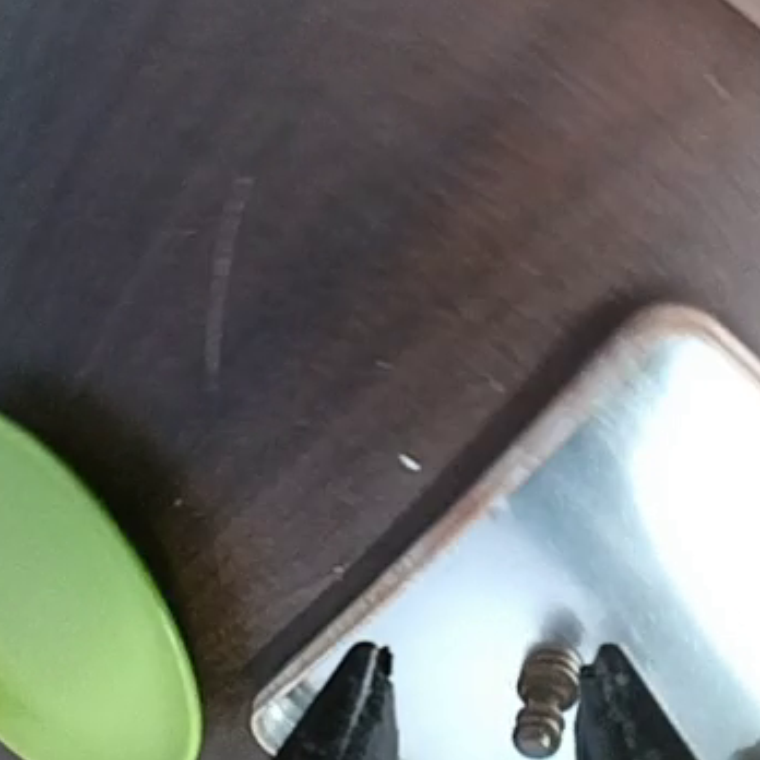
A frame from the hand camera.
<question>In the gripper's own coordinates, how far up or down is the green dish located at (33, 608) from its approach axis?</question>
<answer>down: 3.8 in</answer>
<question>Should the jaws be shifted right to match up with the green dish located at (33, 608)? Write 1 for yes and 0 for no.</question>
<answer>0</answer>
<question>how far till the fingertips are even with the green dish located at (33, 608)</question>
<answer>3.2 in</answer>
